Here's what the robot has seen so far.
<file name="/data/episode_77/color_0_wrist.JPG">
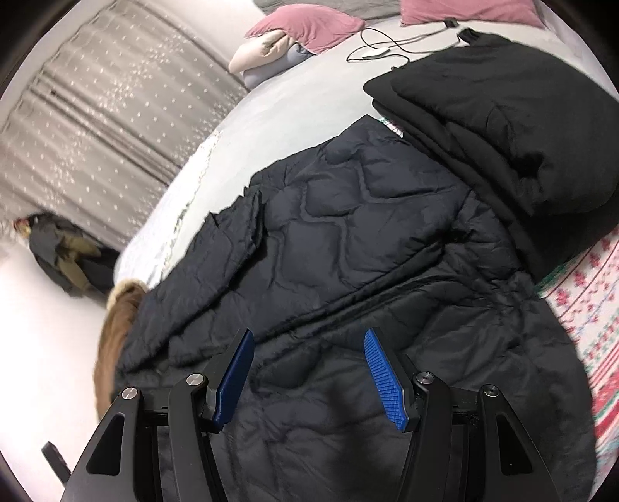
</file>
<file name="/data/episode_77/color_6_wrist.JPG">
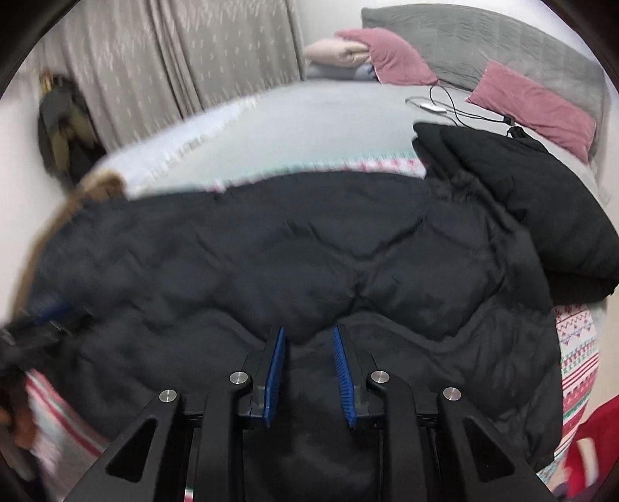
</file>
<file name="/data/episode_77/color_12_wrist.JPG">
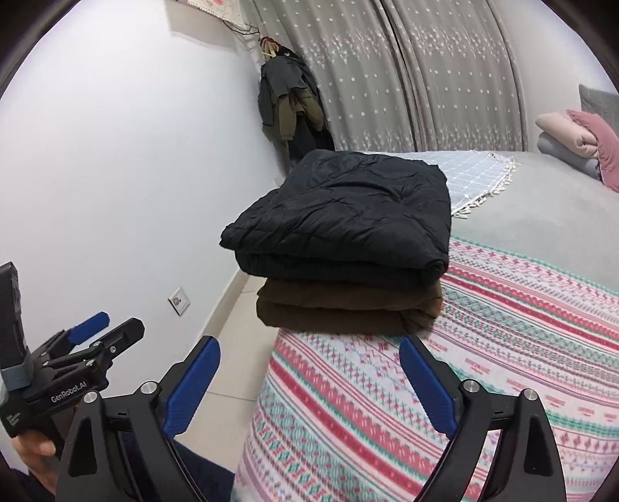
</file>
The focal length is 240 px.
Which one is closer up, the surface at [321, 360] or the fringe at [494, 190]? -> the surface at [321, 360]
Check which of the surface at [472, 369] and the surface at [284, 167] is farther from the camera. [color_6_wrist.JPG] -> the surface at [284, 167]
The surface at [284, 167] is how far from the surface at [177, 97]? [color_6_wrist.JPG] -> about 82.5 in
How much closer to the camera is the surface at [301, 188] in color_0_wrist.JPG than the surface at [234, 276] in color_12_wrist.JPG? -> 36.3 in
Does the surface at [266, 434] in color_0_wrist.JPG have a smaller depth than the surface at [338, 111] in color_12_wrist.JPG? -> yes
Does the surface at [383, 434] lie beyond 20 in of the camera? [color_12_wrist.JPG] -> no
